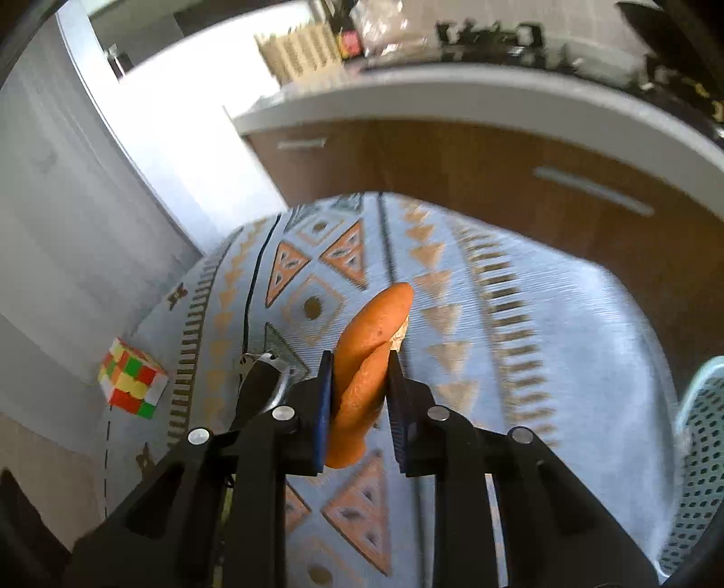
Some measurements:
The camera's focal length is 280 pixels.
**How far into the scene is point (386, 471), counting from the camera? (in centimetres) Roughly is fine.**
14 cm

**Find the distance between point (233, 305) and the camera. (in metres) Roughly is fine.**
0.25 m

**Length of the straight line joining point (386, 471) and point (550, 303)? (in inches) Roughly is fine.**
6 in

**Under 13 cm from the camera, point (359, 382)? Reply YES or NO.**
YES

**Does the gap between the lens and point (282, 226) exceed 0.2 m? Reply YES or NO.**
YES

